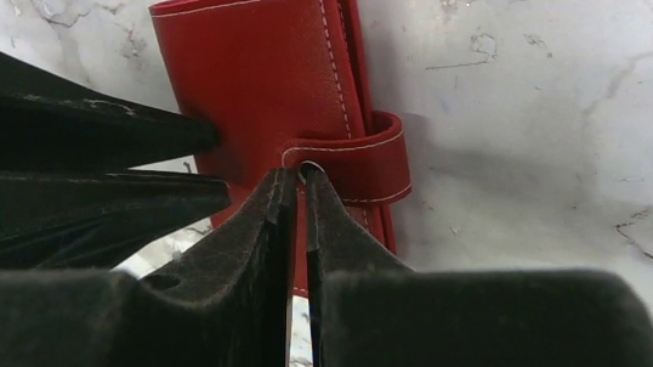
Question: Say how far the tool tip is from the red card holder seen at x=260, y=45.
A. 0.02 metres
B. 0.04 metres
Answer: B

